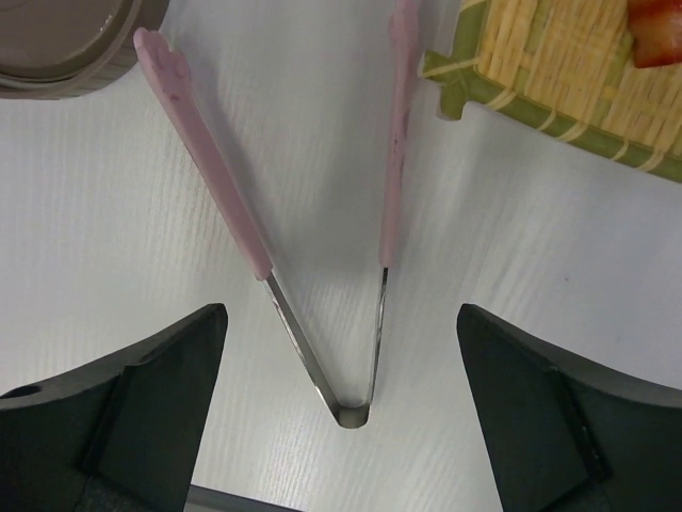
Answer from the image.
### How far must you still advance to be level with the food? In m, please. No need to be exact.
0.06

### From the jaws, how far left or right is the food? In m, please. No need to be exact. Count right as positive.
+0.10

